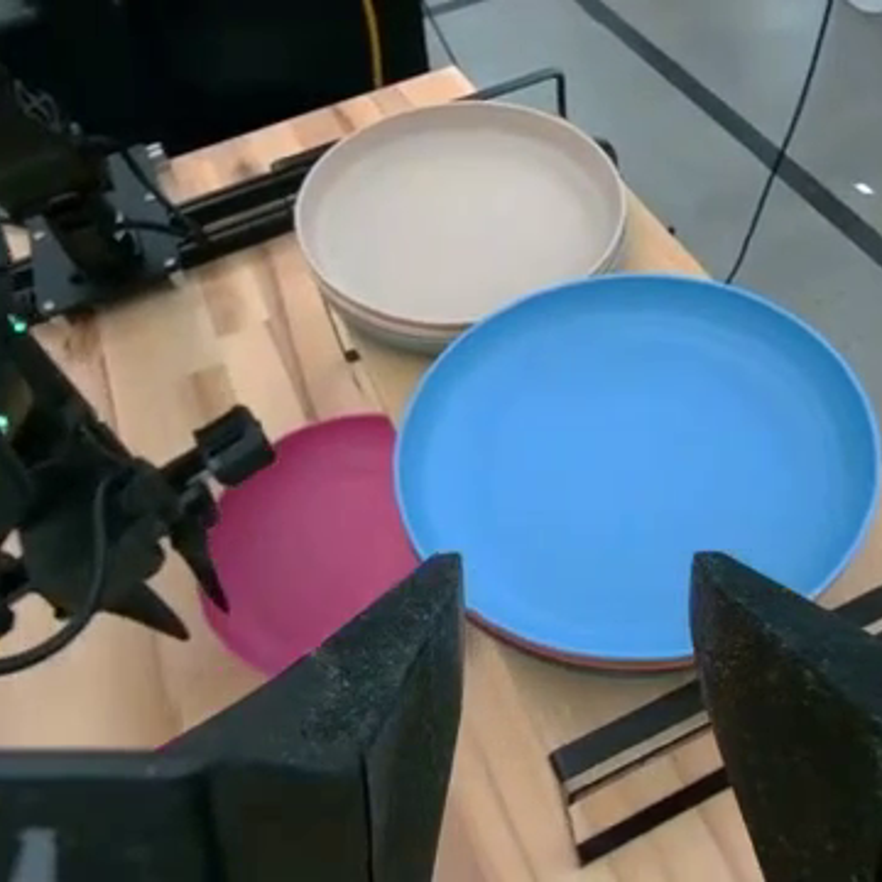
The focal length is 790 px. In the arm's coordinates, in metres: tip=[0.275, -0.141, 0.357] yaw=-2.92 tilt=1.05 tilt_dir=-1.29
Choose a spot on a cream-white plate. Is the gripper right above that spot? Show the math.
Cream-white plate: pixel (464, 219)
Where the gripper would land: (599, 865)
Gap right in the picture: about -0.061 m
Gap up in the picture: about 0.375 m
Picture right, in the arm's axes = (cos(yaw), sin(yaw)) = (cos(-2.92), sin(-2.92)) = (-0.976, -0.220)
Picture up, in the arm's axes = (-sin(yaw), cos(yaw)) = (0.220, -0.976)
Move = gap right * picture right + gap up * picture up = -0.061 * (-0.976, -0.220) + 0.375 * (0.220, -0.976) = (0.142, -0.353) m
Goal = tip + move = (0.275, -0.141) + (0.142, -0.353) = (0.417, -0.494) m
Distance to move = sqrt(0.142^2 + (-0.353)^2) = 0.380 m
Lined up (within 0.02 m)? 0.380 >= 0.02, so no
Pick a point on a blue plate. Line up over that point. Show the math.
Blue plate: pixel (640, 461)
Where the gripper would land: (599, 865)
Gap right in the picture: about 0.029 m
Gap up in the picture: about 0.165 m
Picture right, in the arm's axes = (cos(yaw), sin(yaw)) = (cos(-2.92), sin(-2.92)) = (-0.976, -0.220)
Picture up, in the arm's axes = (-sin(yaw), cos(yaw)) = (0.220, -0.976)
Move = gap right * picture right + gap up * picture up = 0.029 * (-0.976, -0.220) + 0.165 * (0.220, -0.976) = (0.008, -0.167) m
Goal = tip + move = (0.275, -0.141) + (0.008, -0.167) = (0.283, -0.308) m
Distance to move = sqrt(0.008^2 + (-0.167)^2) = 0.167 m
Lined up to begin with (within 0.02 m)? 0.167 >= 0.02, so no
